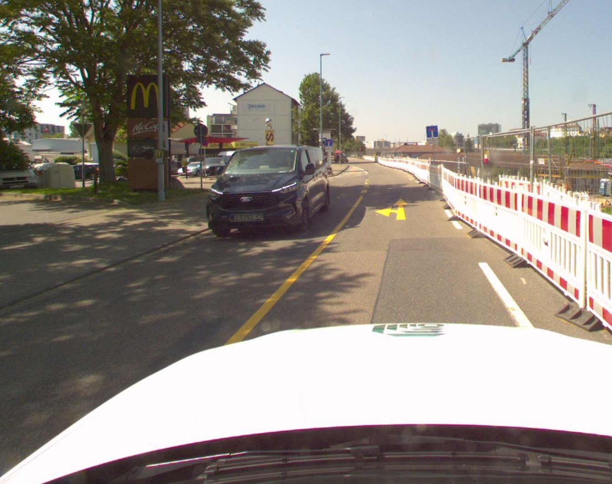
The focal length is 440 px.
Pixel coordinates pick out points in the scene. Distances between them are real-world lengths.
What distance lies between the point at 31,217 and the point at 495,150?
1185cm

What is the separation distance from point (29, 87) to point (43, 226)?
8.29m

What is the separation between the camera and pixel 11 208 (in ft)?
52.2

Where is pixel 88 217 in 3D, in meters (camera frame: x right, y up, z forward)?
(-5.45, 0.77, 13.10)

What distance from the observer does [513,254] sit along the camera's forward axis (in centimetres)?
597

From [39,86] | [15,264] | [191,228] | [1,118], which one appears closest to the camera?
[15,264]

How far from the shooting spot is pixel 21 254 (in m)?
8.71

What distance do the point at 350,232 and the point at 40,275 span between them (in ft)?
16.2

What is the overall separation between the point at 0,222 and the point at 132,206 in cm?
335

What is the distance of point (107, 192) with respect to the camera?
18167mm

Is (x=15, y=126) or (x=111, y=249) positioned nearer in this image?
(x=111, y=249)

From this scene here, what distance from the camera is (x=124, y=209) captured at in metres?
14.6

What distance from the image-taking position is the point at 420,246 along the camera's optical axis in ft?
24.6

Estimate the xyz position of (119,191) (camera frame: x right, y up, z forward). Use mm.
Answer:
(-6684, 1998, 18355)

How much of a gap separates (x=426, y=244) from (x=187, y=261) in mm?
3908

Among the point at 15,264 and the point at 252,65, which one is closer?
the point at 15,264

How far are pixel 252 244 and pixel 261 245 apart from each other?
1.01ft

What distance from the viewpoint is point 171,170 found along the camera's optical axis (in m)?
17.8

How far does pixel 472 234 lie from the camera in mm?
7916

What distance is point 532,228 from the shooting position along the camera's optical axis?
17.4 feet

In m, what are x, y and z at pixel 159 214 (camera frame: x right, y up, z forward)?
(-3.81, 0.82, 13.26)

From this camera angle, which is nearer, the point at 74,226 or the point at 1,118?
the point at 74,226

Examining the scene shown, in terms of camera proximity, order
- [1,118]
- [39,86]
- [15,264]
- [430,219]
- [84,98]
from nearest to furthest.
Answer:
[15,264]
[430,219]
[39,86]
[84,98]
[1,118]
